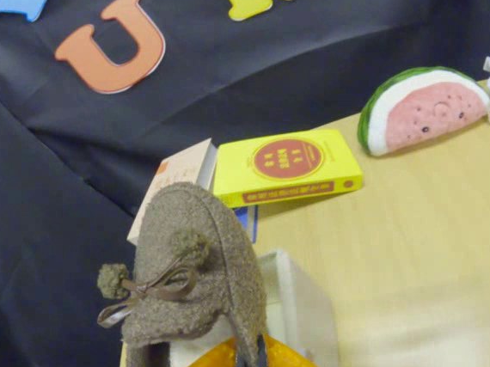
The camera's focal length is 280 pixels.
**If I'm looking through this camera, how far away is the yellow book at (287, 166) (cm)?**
Estimated at 49.0 centimeters.

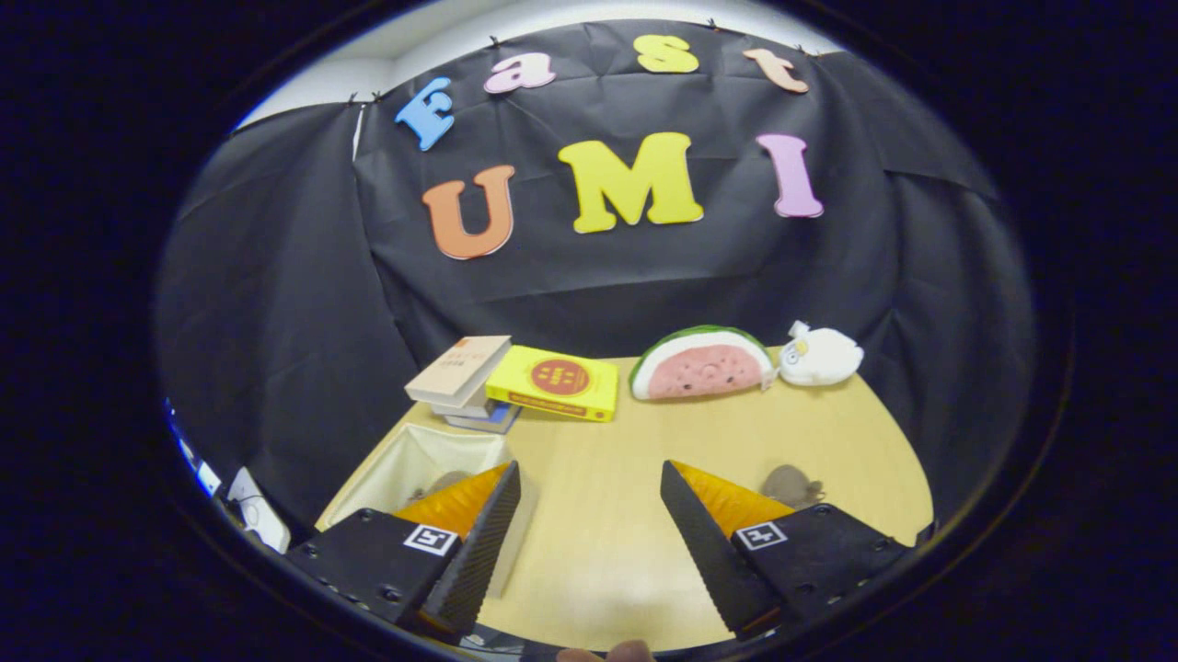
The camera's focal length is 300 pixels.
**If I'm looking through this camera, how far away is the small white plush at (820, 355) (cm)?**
Estimated at 48.2 centimeters.

